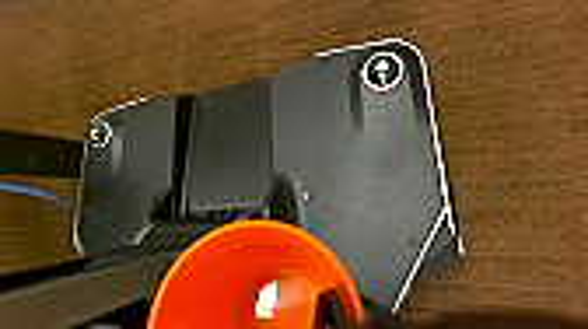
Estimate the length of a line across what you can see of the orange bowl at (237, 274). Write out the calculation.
True span ~ 7.6 cm
Opposite edges: (166, 274), (348, 274)
Span in the image = 348 - 166 = 182 px
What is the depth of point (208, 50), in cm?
69.0
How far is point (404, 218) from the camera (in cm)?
39.2
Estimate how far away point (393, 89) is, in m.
0.429
